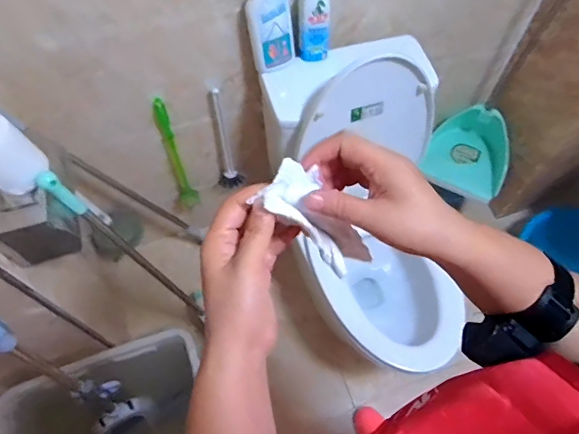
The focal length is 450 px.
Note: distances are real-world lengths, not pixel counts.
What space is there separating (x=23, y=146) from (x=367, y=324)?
0.738m

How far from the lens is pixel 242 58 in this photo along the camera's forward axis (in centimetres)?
96.8

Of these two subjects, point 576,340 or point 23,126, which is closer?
point 576,340

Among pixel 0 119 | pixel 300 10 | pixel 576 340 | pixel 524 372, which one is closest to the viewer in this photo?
pixel 524 372

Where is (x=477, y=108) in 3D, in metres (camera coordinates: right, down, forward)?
(0.539, -0.310, 1.255)

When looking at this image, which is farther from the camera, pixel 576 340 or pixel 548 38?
pixel 548 38

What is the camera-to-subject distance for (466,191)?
4.296 feet

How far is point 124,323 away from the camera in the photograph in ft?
4.206

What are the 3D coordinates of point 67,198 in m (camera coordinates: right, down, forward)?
(-0.374, -0.031, 0.775)

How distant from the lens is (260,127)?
1.139 m

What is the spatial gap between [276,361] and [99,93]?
80.7 cm

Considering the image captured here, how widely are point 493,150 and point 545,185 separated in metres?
0.180

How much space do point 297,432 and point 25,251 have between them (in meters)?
0.803

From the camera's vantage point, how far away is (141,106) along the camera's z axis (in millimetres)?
1005

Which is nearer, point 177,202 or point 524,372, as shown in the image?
point 524,372

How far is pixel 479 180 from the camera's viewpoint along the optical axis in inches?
51.34

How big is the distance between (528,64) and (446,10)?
11.41 inches

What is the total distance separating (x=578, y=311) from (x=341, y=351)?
3.259ft

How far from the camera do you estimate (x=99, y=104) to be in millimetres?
964

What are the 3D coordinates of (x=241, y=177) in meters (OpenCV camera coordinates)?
(-0.132, -0.109, 1.250)

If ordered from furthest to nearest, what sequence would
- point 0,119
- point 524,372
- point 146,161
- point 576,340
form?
1. point 146,161
2. point 0,119
3. point 576,340
4. point 524,372

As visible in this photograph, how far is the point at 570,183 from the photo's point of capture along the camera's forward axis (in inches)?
47.86

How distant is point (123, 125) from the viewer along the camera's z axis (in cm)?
103.2
